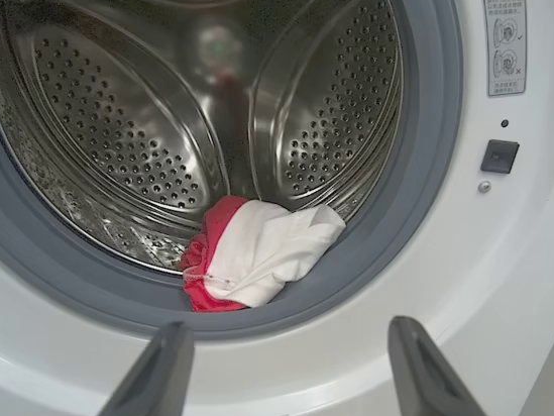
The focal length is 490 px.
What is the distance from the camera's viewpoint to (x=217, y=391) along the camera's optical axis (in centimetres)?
38.4

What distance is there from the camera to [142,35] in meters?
0.626

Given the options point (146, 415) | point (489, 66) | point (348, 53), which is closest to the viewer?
point (146, 415)

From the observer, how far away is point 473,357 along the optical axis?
0.368 metres

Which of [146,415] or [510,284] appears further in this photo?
[510,284]

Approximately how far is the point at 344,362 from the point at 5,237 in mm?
257

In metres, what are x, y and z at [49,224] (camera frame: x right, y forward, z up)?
(-0.172, 0.388, -0.013)

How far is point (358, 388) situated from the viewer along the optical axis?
1.230 ft

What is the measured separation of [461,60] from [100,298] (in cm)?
28.4

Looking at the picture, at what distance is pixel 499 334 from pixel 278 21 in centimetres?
43.5

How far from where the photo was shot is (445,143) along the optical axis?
1.040 ft

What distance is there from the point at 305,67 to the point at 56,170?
13.33 inches

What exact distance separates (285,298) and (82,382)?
0.170 m

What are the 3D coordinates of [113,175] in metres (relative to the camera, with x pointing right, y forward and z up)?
(-0.216, 0.687, 0.042)

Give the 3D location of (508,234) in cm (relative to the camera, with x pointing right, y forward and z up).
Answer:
(16.5, 34.1, -1.8)

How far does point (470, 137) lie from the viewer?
31.9cm

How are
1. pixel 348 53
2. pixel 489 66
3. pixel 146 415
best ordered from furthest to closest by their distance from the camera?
pixel 348 53 > pixel 489 66 > pixel 146 415

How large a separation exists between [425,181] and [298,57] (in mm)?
351

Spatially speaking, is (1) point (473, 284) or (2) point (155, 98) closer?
(1) point (473, 284)

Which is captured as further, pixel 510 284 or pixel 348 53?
pixel 348 53

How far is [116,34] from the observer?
0.629 metres

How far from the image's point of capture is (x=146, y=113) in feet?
2.182

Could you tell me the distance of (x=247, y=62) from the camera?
633mm
